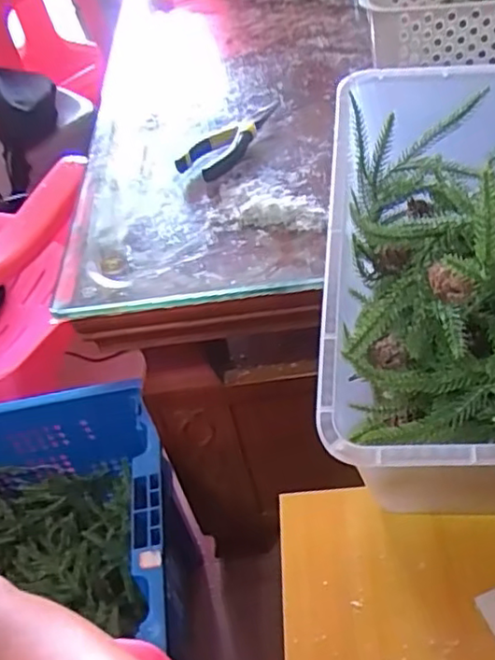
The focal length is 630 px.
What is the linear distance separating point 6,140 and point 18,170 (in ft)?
0.871

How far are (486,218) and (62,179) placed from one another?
2.090ft

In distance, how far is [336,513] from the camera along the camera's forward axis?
41.1cm

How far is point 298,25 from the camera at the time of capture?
0.990 m

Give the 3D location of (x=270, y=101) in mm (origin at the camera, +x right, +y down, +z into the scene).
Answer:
(33, -271, 815)

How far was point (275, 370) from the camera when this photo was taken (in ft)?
2.208

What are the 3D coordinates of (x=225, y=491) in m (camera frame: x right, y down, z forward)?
(-0.028, 0.214, 0.814)

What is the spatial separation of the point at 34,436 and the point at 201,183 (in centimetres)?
41.5

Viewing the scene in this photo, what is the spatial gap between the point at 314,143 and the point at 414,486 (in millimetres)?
475

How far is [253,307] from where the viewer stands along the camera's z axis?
0.571 metres

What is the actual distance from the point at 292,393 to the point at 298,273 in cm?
16.6

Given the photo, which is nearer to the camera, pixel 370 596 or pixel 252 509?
pixel 370 596

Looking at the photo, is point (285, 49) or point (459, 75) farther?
point (285, 49)

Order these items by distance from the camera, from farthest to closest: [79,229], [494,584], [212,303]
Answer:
[79,229]
[212,303]
[494,584]

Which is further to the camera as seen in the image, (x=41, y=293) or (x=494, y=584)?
(x=41, y=293)

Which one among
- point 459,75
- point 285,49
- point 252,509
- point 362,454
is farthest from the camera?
point 285,49

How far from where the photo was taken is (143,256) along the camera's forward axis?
611 mm

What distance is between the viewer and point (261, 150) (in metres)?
0.725

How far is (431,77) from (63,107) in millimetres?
1226

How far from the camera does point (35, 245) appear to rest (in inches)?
30.54

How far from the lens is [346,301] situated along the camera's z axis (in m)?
0.374

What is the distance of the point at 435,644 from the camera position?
1.112ft

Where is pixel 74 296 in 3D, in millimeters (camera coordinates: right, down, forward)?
(-152, -26, 593)
